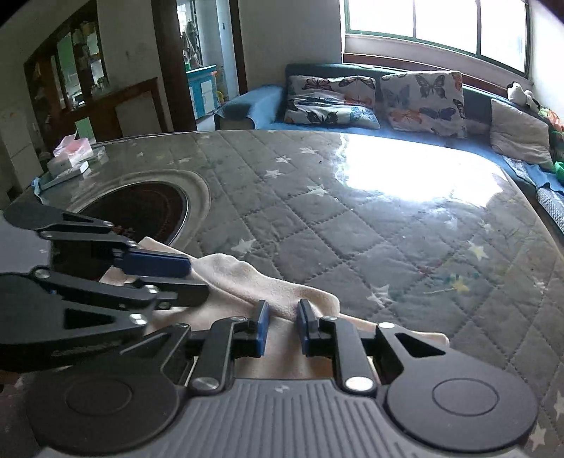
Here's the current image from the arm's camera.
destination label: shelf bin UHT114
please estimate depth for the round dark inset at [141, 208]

about 32 centimeters

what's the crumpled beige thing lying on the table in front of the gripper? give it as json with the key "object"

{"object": "cloth"}

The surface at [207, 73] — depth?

about 270 centimeters

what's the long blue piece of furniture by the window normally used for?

sitting or lounging on

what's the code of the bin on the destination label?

UHT114

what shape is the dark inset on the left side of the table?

round

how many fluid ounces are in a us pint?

there are 16 us fluid ounces in a us pint.

